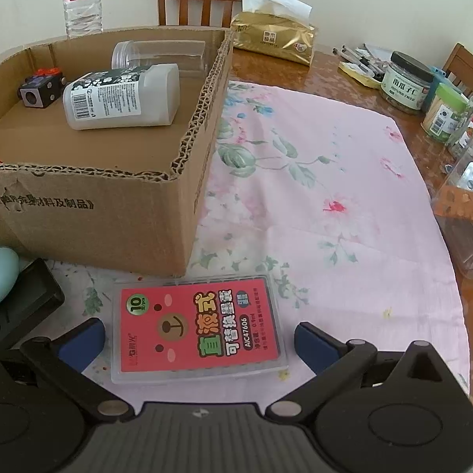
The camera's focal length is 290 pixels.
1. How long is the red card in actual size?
about 7.8 cm
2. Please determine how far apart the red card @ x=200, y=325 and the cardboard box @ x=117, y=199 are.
about 7.3 cm
